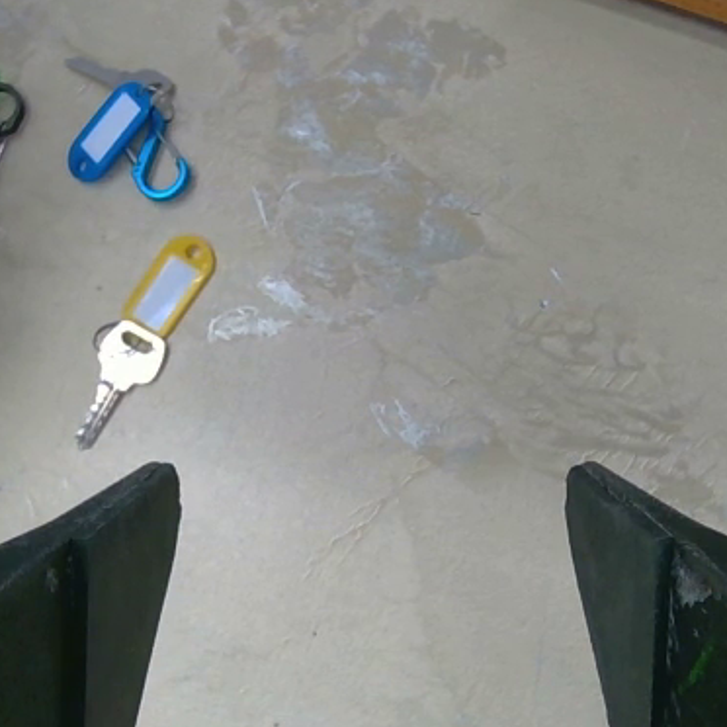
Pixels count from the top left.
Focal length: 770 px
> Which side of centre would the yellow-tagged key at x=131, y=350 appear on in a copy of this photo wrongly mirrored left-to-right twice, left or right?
left
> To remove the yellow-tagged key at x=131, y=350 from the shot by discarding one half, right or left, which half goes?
left
